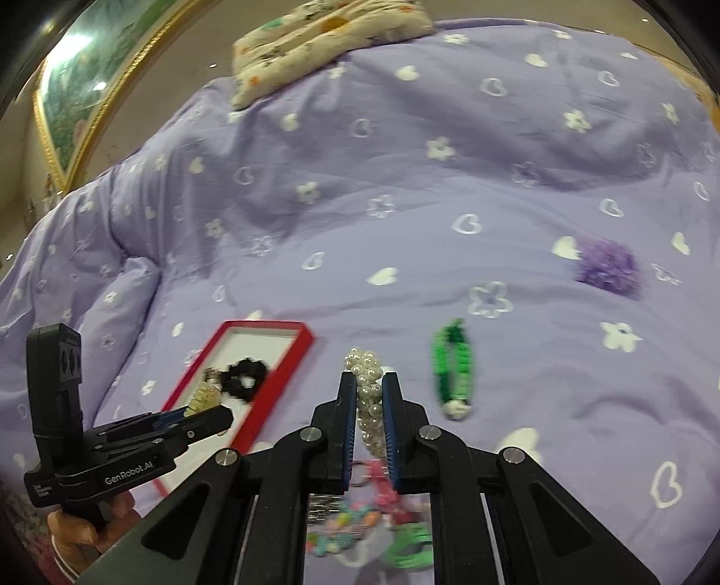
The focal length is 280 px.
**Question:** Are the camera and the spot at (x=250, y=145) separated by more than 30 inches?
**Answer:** no

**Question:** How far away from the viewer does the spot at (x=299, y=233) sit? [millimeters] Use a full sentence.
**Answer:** The camera is separated from the spot at (x=299, y=233) by 491 millimeters.

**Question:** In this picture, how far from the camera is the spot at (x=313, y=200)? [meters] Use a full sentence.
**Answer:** Seen from the camera, the spot at (x=313, y=200) lies at a depth of 0.472 meters.

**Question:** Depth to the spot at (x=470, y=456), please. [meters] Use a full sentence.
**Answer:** Relative to the camera, the spot at (x=470, y=456) sits at a depth of 0.062 meters.

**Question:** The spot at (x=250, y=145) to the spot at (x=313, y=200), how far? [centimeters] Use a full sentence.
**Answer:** The actual distance between the spot at (x=250, y=145) and the spot at (x=313, y=200) is close to 18.3 centimeters.

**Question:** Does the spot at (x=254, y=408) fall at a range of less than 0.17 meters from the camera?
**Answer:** no

